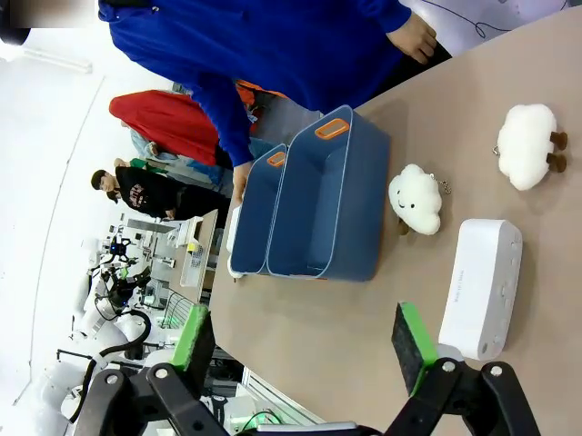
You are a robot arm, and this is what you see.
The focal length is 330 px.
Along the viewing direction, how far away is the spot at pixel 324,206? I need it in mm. I'd estimate 641 mm.
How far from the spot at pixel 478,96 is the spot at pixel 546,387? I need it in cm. Around 37.1 cm, point to point.
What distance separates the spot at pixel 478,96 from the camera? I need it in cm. The spot at pixel 478,96 sits about 38.0 cm away.
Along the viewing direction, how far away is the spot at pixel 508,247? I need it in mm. I'd say 268 mm.
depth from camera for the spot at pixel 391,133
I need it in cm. Its depth is about 52.9 cm.
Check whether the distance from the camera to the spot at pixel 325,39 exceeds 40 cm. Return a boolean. true
